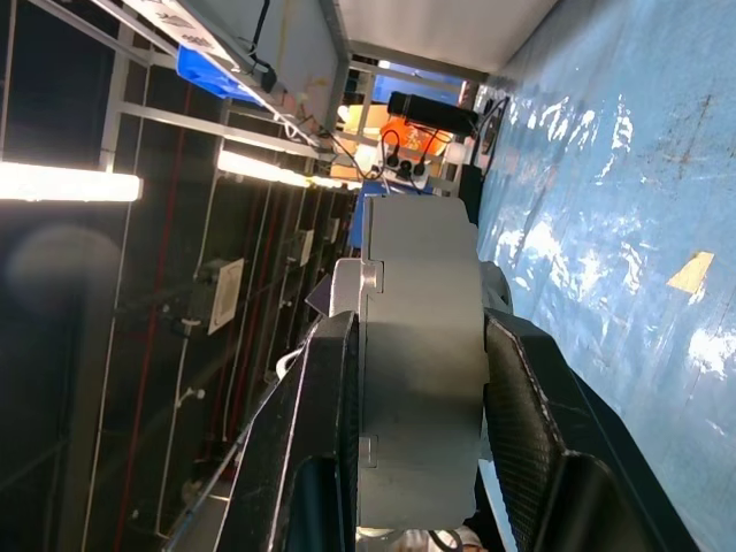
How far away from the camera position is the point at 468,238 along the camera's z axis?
4.03 inches

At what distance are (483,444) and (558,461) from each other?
1.53 inches

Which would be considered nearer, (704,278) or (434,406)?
(434,406)

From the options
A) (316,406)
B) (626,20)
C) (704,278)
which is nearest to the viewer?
(316,406)

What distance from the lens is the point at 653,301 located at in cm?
29.3

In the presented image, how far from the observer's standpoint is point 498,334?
0.082m

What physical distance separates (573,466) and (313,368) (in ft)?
0.128

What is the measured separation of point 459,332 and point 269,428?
4.0cm

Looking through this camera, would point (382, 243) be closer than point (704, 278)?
Yes

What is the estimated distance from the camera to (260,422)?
67 millimetres

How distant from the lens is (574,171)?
474 millimetres

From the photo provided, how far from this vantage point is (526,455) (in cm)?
6.9

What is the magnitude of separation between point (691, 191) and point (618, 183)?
0.100 meters

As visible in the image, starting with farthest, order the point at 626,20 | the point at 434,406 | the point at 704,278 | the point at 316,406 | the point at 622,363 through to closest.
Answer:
the point at 626,20
the point at 622,363
the point at 704,278
the point at 434,406
the point at 316,406

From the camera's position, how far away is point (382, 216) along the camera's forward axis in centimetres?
10.6

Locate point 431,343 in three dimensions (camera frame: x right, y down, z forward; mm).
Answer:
(13, 12, 87)

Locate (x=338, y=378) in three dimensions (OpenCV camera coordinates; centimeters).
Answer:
(-0.4, 1.5, 7.0)

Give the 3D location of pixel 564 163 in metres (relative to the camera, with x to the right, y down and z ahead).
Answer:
(0.227, -0.133, 0.510)

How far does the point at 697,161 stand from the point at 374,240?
0.945ft

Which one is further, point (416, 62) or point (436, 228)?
point (416, 62)

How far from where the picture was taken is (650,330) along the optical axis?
0.288m

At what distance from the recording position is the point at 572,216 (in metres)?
0.452
